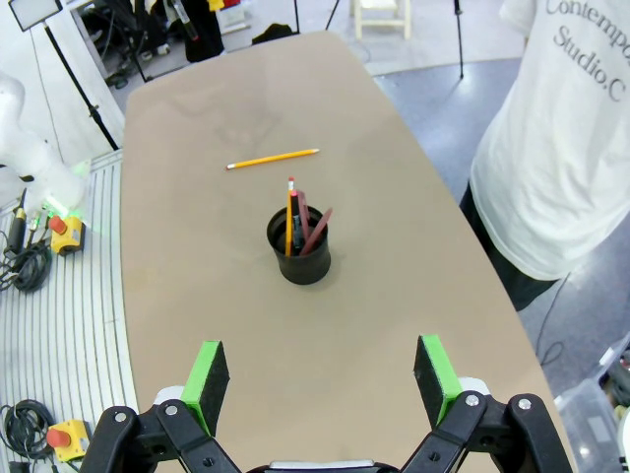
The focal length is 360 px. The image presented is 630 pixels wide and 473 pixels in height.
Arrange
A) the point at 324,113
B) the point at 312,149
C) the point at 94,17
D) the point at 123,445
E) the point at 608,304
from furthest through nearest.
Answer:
the point at 94,17 > the point at 608,304 > the point at 324,113 > the point at 312,149 > the point at 123,445

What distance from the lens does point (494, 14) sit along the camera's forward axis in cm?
267.7

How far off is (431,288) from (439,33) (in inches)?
109.98

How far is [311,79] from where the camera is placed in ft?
2.56

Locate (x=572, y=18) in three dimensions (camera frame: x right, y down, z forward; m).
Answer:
(0.349, -0.307, 0.319)

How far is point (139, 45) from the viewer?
2.47 metres

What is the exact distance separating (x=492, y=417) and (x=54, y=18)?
81.30 inches

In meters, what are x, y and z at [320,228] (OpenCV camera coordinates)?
(0.007, -0.021, 0.462)

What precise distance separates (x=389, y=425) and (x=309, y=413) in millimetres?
111

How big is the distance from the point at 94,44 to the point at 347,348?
3.56 m

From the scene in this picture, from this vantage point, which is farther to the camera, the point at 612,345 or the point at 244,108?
the point at 612,345

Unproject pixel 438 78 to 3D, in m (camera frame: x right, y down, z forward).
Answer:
(0.849, -1.143, 2.182)

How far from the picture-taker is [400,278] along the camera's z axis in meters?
0.54

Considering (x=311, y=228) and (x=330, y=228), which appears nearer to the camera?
(x=311, y=228)

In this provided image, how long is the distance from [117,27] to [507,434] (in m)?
3.59

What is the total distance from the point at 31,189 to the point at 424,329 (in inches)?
37.79

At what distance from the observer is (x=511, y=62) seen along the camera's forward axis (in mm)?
2267

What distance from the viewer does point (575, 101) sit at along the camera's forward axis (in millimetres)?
373

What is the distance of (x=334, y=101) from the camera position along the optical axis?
0.74 meters

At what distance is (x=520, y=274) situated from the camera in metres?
0.66

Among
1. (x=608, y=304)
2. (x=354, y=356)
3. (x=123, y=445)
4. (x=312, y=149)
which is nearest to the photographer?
(x=123, y=445)

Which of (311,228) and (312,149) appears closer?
(311,228)

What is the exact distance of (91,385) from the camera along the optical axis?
613mm
